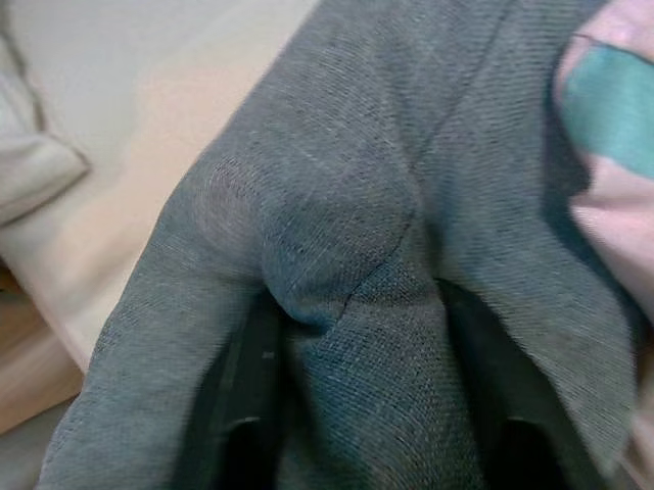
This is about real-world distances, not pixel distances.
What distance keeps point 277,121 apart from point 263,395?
5.6 centimetres

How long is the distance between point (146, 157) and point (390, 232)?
0.826 ft

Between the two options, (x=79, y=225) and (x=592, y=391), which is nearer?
(x=592, y=391)

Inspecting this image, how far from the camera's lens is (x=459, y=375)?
8.4cm

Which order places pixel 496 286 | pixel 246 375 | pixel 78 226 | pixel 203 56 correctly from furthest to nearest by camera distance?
1. pixel 203 56
2. pixel 78 226
3. pixel 496 286
4. pixel 246 375

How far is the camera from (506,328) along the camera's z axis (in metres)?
0.092

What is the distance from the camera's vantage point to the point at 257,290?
0.100 metres

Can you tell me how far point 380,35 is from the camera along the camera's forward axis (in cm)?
8.8

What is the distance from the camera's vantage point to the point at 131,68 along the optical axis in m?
0.335

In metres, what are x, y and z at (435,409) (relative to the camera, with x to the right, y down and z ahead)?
(0.021, 0.033, 0.079)

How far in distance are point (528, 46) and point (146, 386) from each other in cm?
11.7

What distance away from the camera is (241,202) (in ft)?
0.307

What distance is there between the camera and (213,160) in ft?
0.323

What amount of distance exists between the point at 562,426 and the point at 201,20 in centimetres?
38.1

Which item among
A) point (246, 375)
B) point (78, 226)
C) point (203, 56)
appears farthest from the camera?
point (203, 56)

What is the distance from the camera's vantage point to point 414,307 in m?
0.086

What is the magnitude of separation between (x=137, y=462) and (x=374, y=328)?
5.9 cm

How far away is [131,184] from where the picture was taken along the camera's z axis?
28.0cm

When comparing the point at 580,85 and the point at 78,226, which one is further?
the point at 78,226

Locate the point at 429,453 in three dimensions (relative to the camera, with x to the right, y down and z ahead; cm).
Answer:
(1.9, 3.9, 7.5)

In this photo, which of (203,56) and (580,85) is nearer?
(580,85)

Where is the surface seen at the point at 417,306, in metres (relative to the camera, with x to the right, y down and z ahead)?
(0.019, 0.014, 0.086)

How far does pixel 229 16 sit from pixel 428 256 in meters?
0.328
